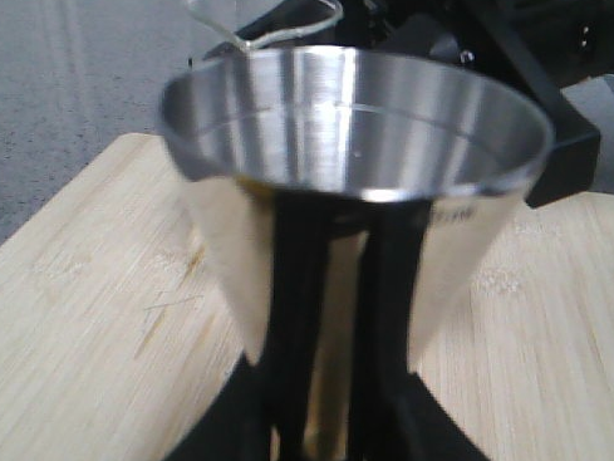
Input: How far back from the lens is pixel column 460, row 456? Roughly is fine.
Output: Approximately 3 inches.
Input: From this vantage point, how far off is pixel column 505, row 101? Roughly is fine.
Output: Approximately 3 inches.
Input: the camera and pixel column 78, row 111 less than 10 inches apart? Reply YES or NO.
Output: NO.
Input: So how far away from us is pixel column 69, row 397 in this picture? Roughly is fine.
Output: Approximately 7 inches.
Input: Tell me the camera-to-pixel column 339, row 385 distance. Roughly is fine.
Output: Approximately 3 inches.
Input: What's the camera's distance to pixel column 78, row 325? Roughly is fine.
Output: Approximately 8 inches.
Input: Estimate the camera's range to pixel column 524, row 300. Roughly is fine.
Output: Approximately 9 inches.
